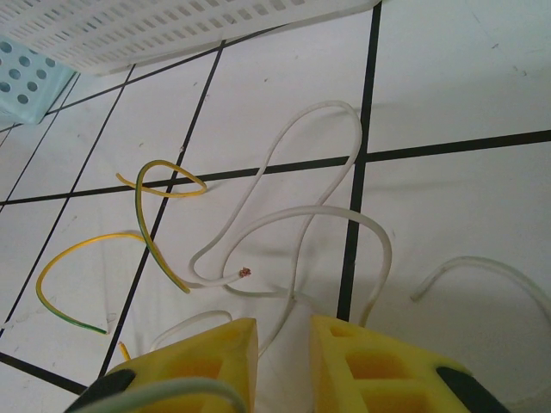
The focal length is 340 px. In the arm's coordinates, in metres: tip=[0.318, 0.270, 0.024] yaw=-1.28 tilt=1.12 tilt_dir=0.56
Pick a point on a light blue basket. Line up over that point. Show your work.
Light blue basket: at (33, 79)
Where the gripper would land: (305, 345)
Error right in the image ≈ -0.245 m
Error up in the image ≈ 0.254 m
Image right, in the arm's axes = (cos(yaw), sin(yaw)) = (cos(-1.28), sin(-1.28)) = (0.287, -0.958)
Image up, in the arm's axes = (-sin(yaw), cos(yaw)) = (0.958, 0.287)
Move = error right * image right + error up * image up = -0.245 * (0.287, -0.958) + 0.254 * (0.958, 0.287) = (0.173, 0.308) m
Goal = tip + move = (0.318, 0.270) + (0.173, 0.308) = (0.491, 0.578) m
Distance to move = sqrt(0.173^2 + 0.308^2) = 0.353 m
Lined up before moving (within 0.02 m)? 0.353 >= 0.02, so no
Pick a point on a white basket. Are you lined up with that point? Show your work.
White basket: at (98, 36)
Where the gripper would land: (305, 345)
Error right in the image ≈ -0.117 m
Error up in the image ≈ 0.200 m
Image right, in the arm's axes = (cos(yaw), sin(yaw)) = (cos(-1.28), sin(-1.28)) = (0.287, -0.958)
Image up, in the arm's axes = (-sin(yaw), cos(yaw)) = (0.958, 0.287)
Move = error right * image right + error up * image up = -0.117 * (0.287, -0.958) + 0.200 * (0.958, 0.287) = (0.158, 0.169) m
Goal = tip + move = (0.318, 0.270) + (0.158, 0.169) = (0.476, 0.439) m
Distance to move = sqrt(0.158^2 + 0.169^2) = 0.231 m
Lined up (within 0.02 m)? 0.231 >= 0.02, so no
